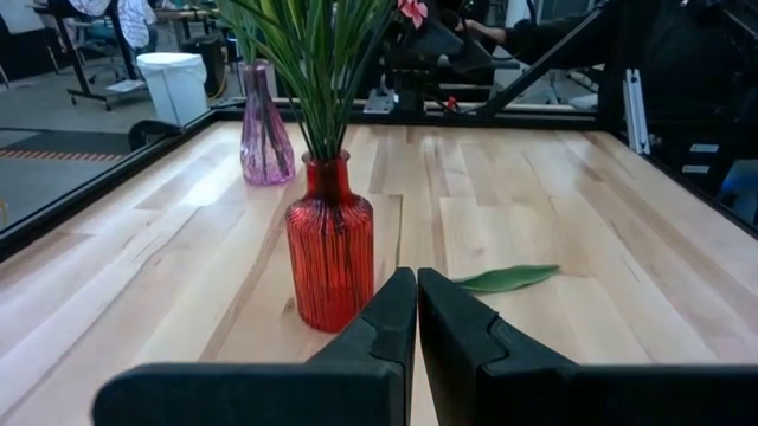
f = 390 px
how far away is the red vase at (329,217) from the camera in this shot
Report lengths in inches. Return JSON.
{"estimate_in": 9.5}
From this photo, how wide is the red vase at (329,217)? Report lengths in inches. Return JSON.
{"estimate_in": 2.2}
